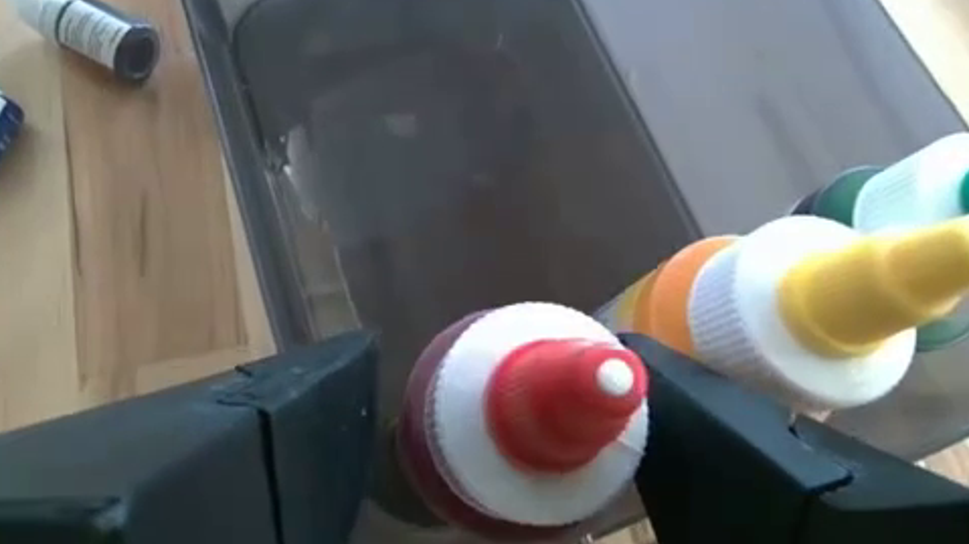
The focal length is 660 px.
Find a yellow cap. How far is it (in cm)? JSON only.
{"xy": [883, 286], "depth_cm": 8.0}
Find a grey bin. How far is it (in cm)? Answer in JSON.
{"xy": [549, 73], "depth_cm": 21.5}
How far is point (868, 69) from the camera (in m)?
0.233
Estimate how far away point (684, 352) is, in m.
0.099
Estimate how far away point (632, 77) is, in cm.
21.9
